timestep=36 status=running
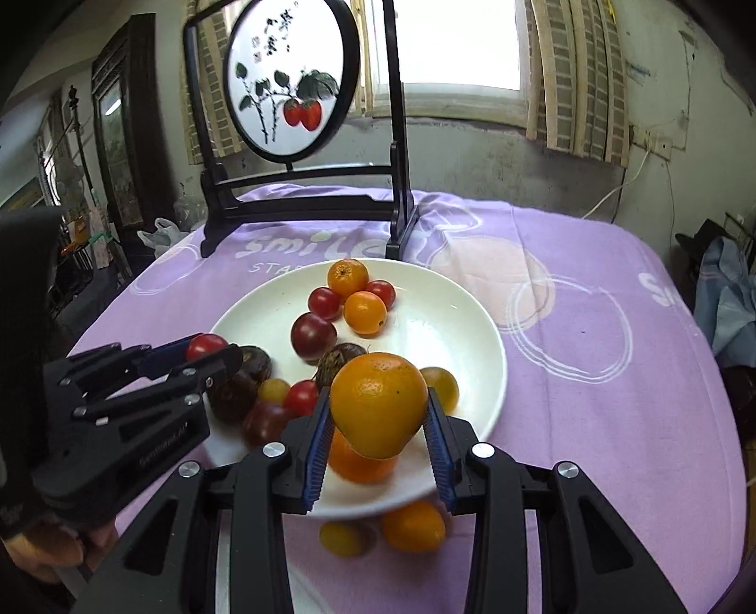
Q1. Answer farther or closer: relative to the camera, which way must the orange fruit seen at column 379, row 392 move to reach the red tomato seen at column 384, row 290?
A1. Farther

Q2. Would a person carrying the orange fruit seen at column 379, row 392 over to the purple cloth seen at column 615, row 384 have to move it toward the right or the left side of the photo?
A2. Right

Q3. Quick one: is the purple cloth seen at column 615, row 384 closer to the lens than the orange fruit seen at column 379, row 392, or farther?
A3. Farther

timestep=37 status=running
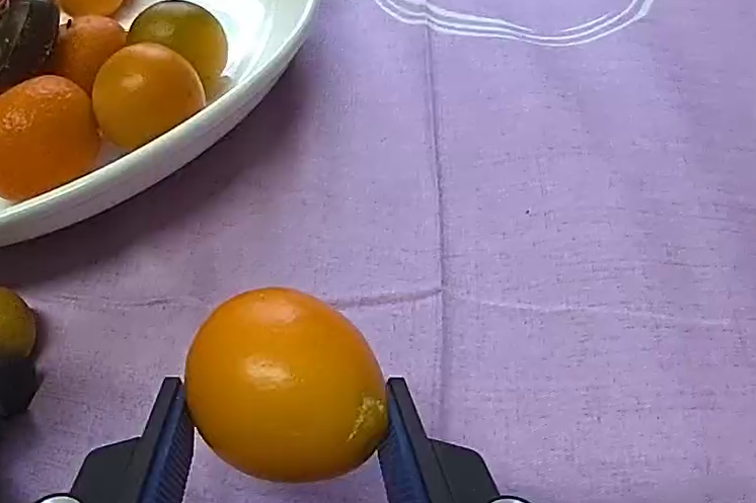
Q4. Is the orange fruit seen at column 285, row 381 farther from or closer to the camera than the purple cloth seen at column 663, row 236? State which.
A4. Closer

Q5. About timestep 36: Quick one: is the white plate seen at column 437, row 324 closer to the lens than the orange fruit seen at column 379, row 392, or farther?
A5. Farther

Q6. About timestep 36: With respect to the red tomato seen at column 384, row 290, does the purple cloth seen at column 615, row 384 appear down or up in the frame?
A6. Down

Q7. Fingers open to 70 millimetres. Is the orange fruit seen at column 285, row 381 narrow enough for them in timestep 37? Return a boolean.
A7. True

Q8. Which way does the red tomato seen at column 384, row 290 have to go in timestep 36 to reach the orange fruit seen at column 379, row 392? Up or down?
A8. Down

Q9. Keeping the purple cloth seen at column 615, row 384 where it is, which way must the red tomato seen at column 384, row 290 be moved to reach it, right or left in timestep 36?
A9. Right

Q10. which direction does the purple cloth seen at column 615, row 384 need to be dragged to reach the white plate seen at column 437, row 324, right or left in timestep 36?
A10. Left

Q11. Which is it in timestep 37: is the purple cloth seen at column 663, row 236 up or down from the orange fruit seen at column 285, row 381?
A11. Up

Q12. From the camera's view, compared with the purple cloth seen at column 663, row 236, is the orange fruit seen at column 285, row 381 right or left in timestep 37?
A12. Left

